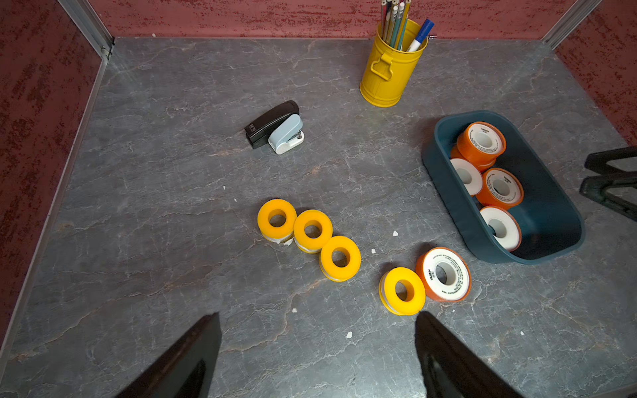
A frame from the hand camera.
The estimated depth of the yellow pen bucket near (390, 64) from the camera is 15.3 inches.
The yellow pen bucket is positioned to the gripper's right.
As shown by the wrist cam, the gripper reaches the yellow pen bucket in aim by moving up.
